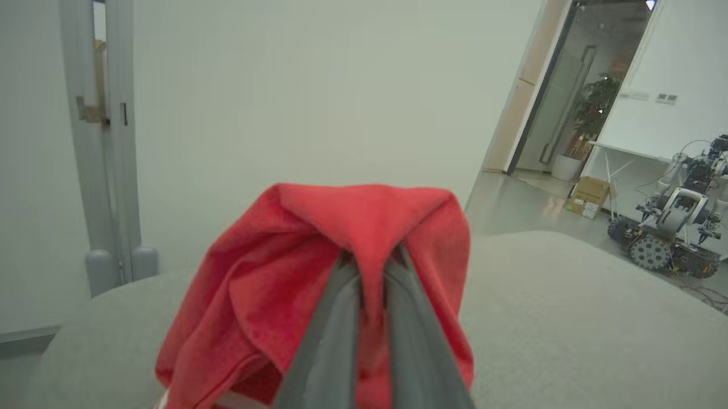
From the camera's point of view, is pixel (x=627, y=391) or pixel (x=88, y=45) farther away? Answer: pixel (x=88, y=45)
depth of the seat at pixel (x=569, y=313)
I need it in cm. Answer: 40.3 cm
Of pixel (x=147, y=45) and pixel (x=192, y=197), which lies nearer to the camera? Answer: pixel (x=147, y=45)
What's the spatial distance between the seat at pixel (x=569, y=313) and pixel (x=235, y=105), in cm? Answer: 65.9 cm
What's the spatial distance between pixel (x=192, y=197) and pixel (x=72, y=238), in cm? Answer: 20.6 cm
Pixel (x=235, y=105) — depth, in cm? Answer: 52.1 cm
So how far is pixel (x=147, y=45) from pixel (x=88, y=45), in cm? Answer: 7.6 cm
